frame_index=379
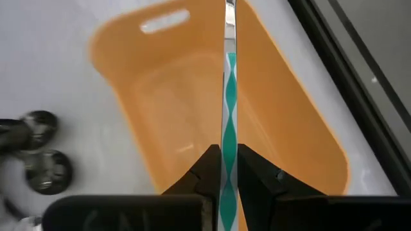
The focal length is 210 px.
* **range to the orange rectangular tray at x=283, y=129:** 20.9 centimetres
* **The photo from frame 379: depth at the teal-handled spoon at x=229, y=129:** 9.4 centimetres
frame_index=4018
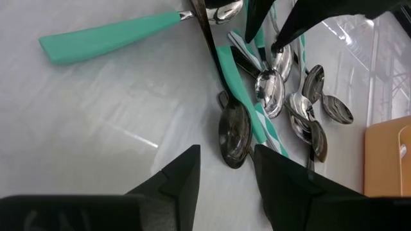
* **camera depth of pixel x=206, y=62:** 21.1 centimetres
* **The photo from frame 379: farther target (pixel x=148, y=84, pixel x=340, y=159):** pixel x=148, y=84
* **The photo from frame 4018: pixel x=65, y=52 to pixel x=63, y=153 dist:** 6.9 centimetres
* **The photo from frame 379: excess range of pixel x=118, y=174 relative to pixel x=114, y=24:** 4.3 centimetres
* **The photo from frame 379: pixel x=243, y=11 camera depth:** 19.3 centimetres
